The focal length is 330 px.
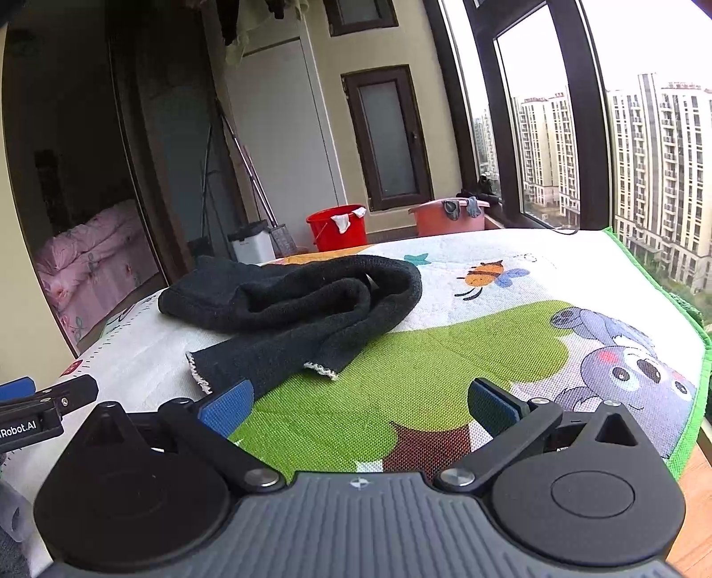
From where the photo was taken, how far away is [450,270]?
0.355 metres

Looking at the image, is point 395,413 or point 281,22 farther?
point 281,22

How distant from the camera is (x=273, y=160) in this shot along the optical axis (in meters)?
1.982

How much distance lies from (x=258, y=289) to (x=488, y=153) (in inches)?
72.14

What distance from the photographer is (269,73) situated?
172.9 centimetres

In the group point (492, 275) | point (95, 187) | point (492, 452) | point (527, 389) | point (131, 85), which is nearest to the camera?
point (492, 452)

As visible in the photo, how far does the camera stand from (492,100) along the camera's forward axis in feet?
4.041

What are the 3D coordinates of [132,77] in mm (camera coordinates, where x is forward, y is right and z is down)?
(989, -1035, -1026)

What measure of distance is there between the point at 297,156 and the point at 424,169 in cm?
82.8

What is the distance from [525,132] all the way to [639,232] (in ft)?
2.450

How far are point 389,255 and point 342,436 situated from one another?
0.301 meters

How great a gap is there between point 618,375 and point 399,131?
2.133 meters

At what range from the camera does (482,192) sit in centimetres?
176.0

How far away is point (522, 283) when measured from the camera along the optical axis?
0.288 meters

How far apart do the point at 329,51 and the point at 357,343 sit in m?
2.206

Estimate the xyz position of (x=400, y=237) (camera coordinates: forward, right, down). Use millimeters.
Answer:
(2148, 265, -425)

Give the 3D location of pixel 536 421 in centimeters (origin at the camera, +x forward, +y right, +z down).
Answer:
(7.3, 4.5, 3.1)

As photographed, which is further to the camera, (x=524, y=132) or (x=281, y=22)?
(x=281, y=22)

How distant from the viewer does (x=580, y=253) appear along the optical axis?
1.142ft

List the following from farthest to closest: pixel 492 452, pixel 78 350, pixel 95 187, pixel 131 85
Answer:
pixel 95 187
pixel 78 350
pixel 131 85
pixel 492 452

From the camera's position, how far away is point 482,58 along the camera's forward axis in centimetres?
114.1

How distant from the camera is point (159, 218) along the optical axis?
128.4 cm

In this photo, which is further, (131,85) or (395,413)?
(131,85)
